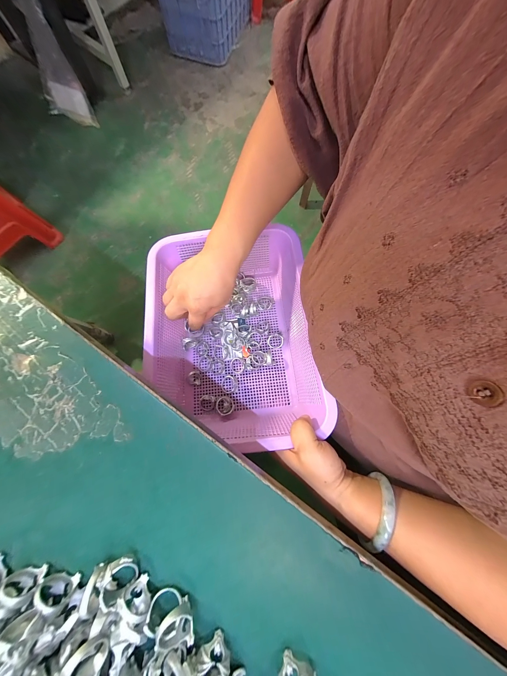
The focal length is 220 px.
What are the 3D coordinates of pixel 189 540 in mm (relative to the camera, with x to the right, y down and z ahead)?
(-50, 159, 172)

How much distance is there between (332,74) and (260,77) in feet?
5.16

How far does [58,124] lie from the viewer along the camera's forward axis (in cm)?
106.7

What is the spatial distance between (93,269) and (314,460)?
1.12 m

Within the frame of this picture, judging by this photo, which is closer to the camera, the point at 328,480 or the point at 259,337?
the point at 328,480

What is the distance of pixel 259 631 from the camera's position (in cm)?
16.1

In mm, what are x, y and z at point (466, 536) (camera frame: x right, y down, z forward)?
(172, 160, 177)

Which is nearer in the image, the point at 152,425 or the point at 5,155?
the point at 152,425

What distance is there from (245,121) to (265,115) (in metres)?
1.25

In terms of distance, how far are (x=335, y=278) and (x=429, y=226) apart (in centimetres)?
6.2

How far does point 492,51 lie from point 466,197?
51 millimetres

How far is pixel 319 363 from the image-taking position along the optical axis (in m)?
0.20

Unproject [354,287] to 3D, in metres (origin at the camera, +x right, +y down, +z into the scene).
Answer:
(0.067, -0.034, 0.147)

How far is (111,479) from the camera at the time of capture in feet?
0.59

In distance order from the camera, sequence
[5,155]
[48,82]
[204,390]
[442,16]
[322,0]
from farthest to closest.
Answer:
[5,155], [48,82], [204,390], [322,0], [442,16]

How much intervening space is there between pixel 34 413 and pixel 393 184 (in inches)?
12.30

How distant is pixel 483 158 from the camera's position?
0.09 m

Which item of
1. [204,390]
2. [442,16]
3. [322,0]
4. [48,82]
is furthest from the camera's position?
[48,82]

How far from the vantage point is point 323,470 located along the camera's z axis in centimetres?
21.4

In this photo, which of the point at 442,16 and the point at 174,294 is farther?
the point at 174,294

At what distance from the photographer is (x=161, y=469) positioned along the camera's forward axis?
0.598ft

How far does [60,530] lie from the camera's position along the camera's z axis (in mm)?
174

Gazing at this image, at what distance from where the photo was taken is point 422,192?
108mm
